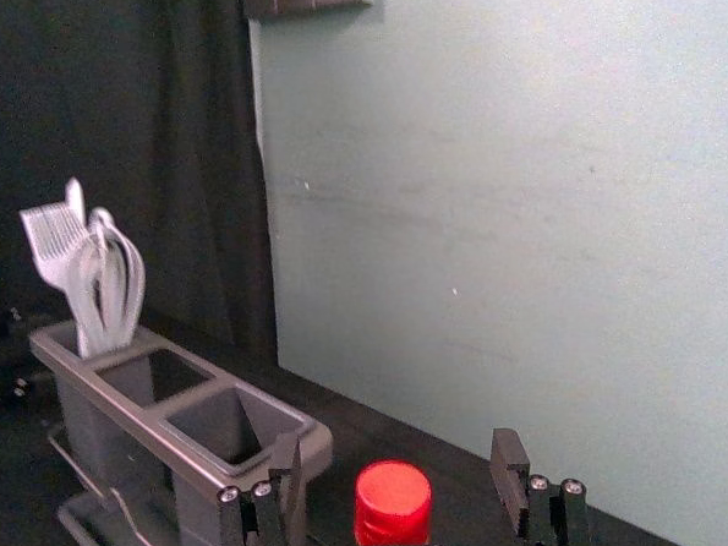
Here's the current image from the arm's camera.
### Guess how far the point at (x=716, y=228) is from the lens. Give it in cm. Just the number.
54.3

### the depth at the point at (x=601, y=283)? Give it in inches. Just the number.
24.9

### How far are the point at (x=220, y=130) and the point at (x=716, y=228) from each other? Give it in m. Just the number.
0.791

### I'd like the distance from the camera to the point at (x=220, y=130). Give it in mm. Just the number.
903

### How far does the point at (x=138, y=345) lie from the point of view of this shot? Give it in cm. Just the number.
31.5

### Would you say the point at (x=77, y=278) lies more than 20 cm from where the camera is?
yep

